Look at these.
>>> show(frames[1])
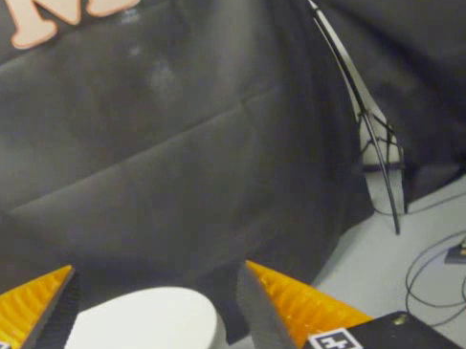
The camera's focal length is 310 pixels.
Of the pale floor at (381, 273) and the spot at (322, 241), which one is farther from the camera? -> The spot at (322, 241)
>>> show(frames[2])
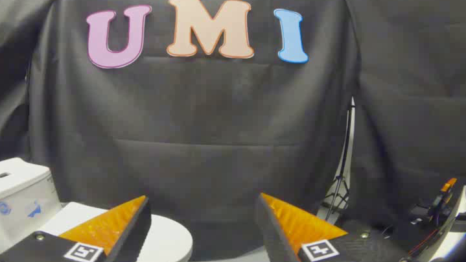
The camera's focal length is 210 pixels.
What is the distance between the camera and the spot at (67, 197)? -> 733 mm
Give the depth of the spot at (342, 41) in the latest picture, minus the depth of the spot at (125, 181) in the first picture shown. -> 233 mm
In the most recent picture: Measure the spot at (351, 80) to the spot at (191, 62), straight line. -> 814 mm
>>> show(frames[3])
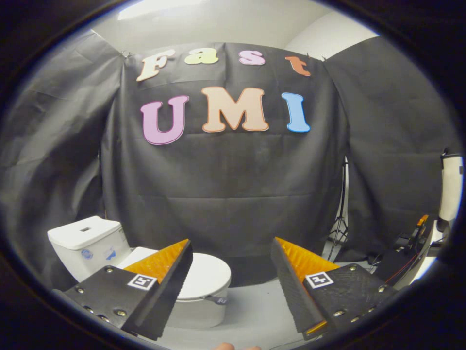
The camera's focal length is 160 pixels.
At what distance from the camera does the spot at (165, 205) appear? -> 806 mm
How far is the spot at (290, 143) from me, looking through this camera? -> 851 mm
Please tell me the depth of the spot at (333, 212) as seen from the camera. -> 905 mm
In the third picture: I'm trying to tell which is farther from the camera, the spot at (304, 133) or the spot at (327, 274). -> The spot at (304, 133)
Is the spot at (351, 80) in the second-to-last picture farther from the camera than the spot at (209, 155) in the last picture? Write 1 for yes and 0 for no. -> 1
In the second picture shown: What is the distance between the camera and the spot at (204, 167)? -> 840 mm
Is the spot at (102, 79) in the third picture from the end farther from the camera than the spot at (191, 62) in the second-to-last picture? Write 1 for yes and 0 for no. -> 0
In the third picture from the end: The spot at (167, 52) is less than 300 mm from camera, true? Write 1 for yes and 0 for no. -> 0
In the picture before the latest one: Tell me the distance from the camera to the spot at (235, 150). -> 857 mm
